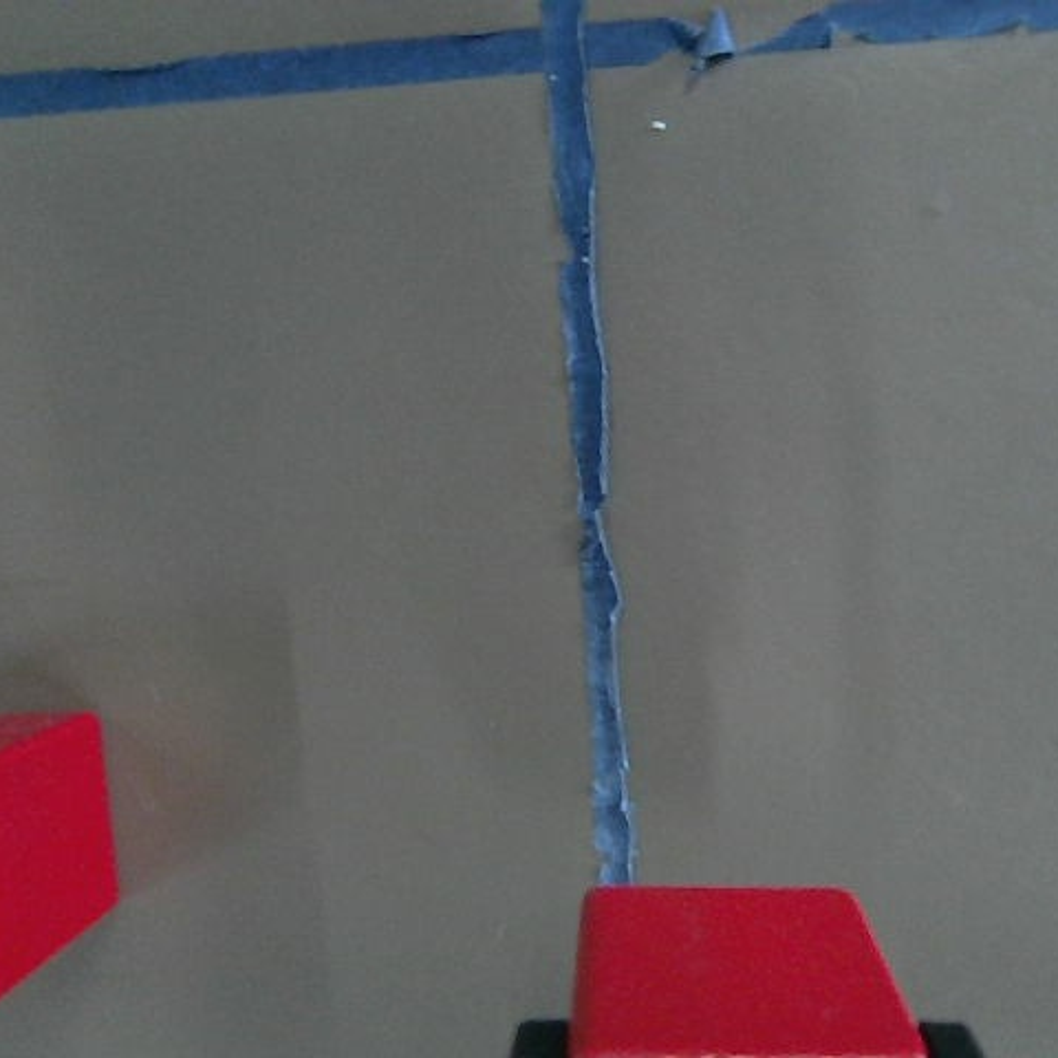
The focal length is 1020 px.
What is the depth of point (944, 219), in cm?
22.9
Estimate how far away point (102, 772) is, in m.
0.249
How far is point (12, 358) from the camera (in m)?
0.242
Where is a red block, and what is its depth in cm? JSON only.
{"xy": [27, 838], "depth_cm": 21.8}
